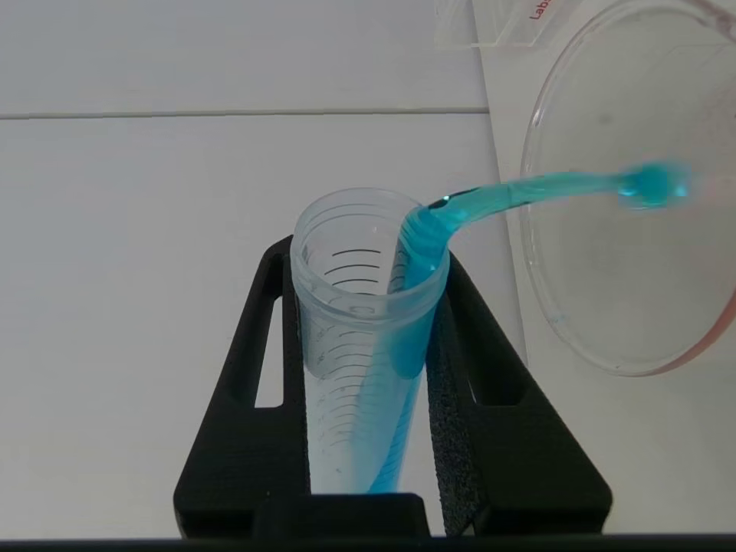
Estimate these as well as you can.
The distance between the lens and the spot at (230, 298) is 35.6 cm.
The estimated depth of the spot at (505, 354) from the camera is 9.0 cm.
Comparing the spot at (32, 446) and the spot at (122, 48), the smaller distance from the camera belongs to the spot at (32, 446).
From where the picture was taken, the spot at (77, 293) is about 33.6 cm away.
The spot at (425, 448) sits 35.1 cm from the camera.
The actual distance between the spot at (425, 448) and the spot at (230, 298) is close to 17.4 cm.
